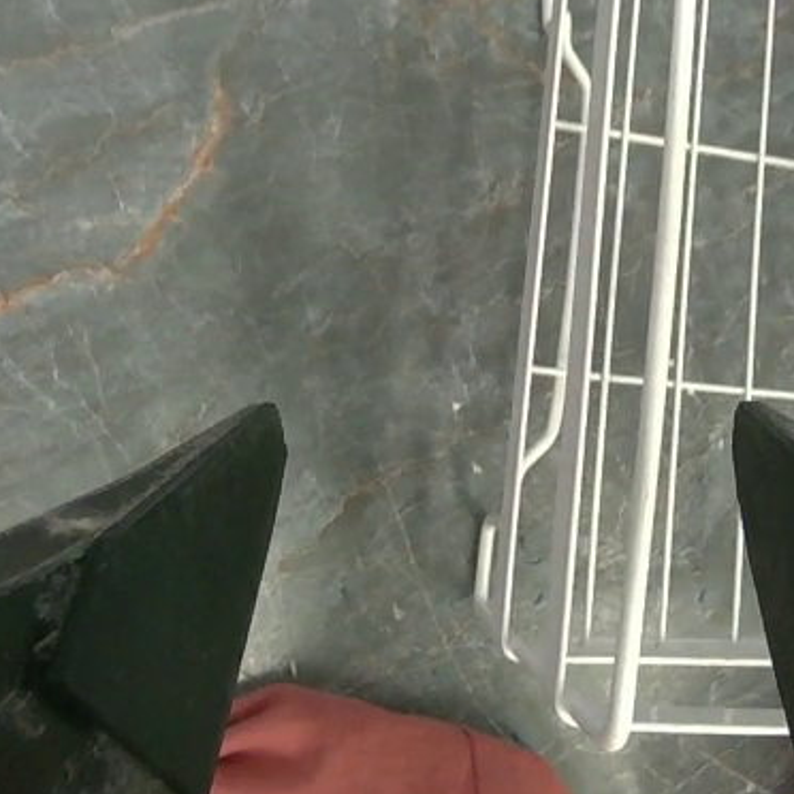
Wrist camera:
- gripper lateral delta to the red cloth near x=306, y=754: left 6.3 centimeters
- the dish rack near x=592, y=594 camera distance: 31.4 centimeters
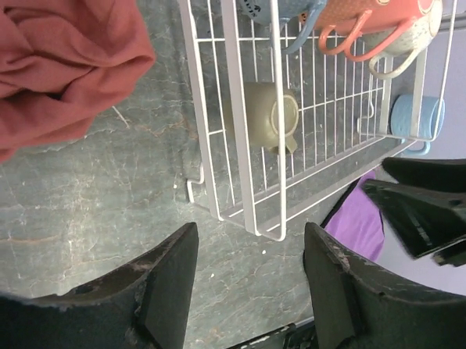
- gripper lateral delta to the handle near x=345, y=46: right 10.5 centimeters
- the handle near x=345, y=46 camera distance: 33.9 centimeters
